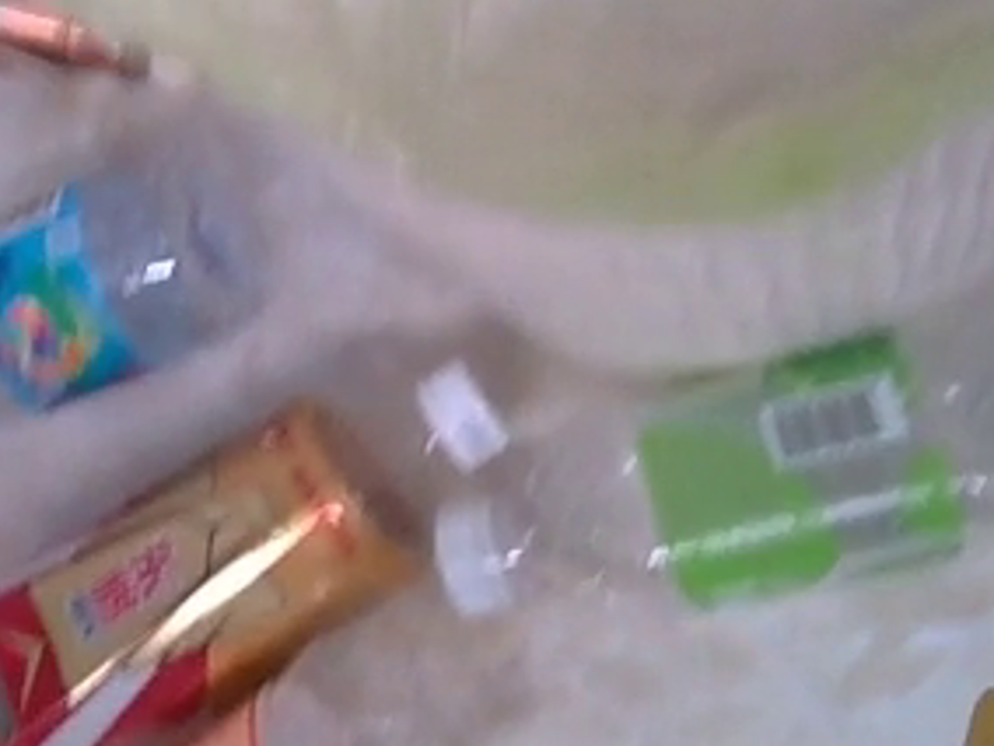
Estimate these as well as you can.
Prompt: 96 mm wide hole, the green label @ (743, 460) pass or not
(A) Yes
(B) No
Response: A

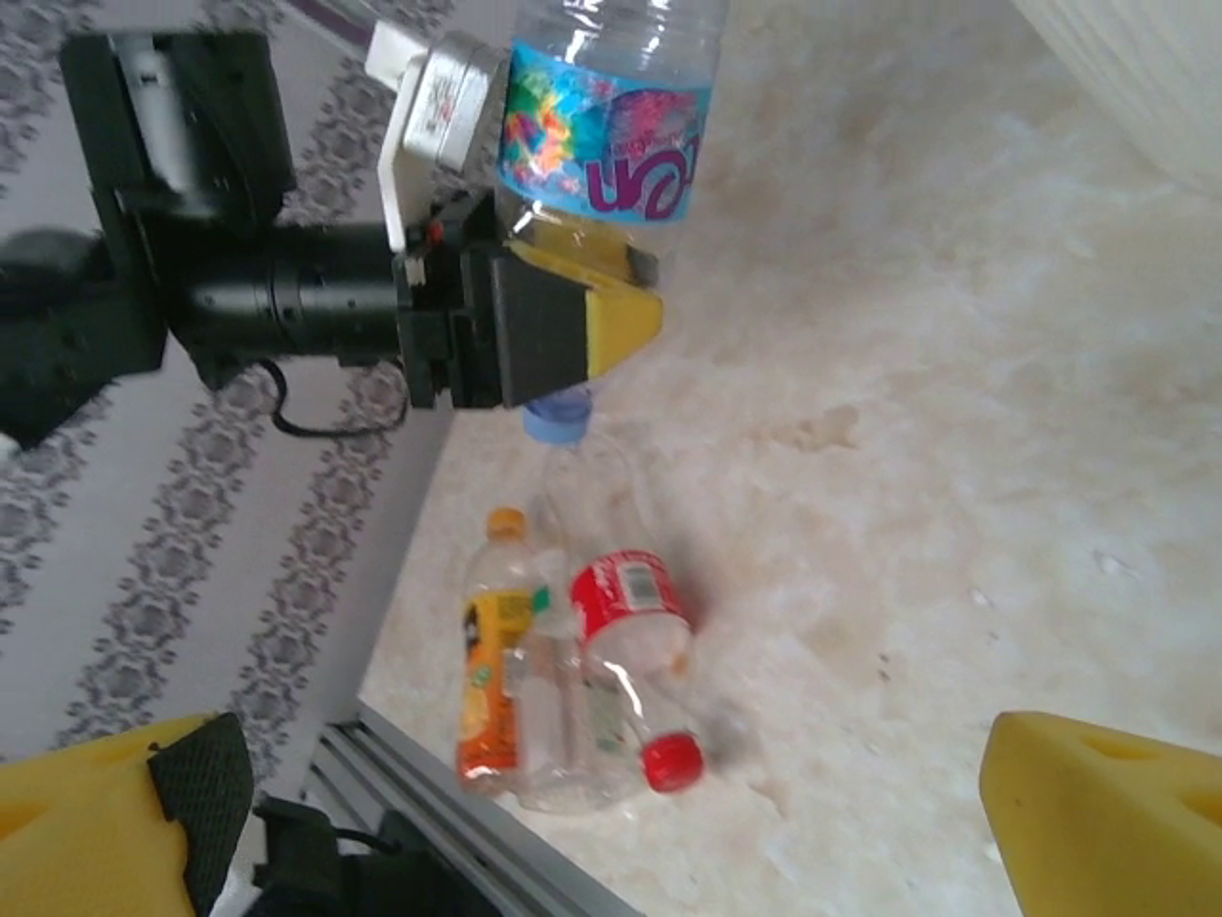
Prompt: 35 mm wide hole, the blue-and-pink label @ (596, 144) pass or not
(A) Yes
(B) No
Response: B

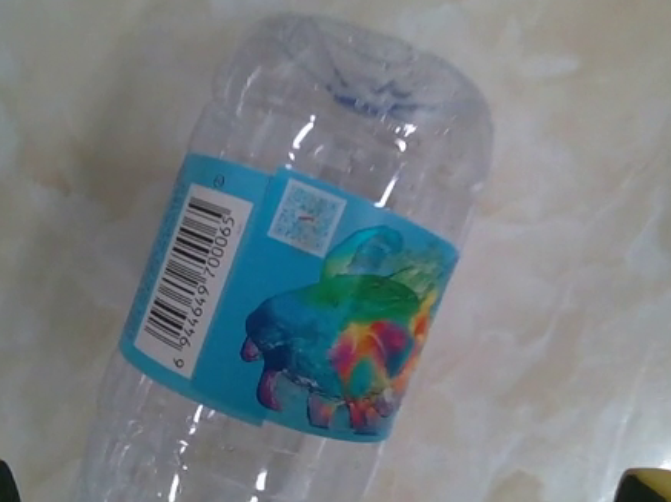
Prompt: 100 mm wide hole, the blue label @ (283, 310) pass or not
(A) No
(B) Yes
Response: B

